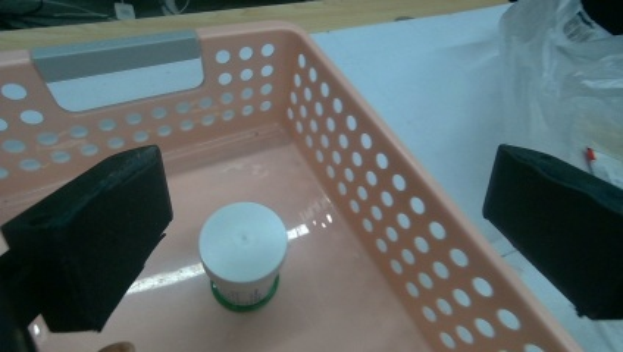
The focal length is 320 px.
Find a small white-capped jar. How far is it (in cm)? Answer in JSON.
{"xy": [243, 254], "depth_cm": 14.1}
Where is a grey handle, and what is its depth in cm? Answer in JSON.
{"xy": [116, 56], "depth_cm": 16.8}
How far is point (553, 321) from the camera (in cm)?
12.0
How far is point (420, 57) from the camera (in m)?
0.355
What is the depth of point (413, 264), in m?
0.172
